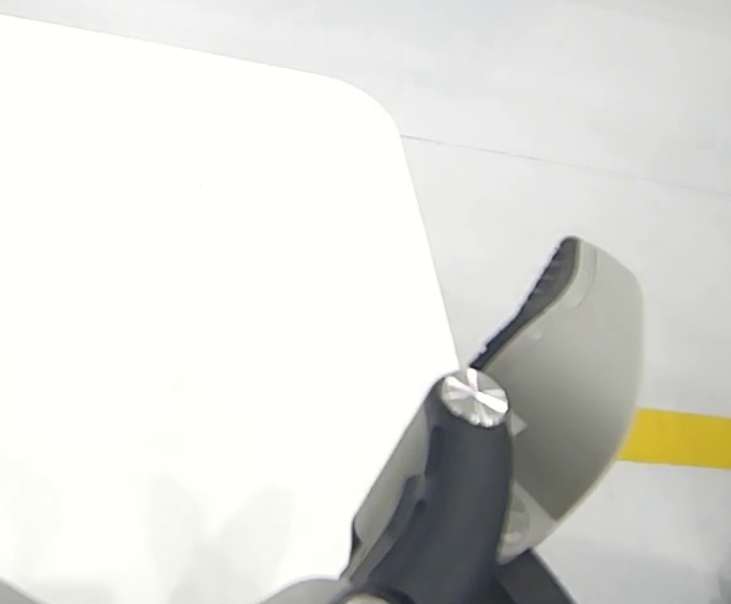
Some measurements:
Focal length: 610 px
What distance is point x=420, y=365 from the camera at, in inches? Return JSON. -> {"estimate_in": 12.8}
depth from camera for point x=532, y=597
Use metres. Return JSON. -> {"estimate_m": 0.096}
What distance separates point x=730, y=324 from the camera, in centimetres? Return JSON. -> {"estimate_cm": 146.6}
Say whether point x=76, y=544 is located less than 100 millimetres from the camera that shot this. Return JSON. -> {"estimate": false}
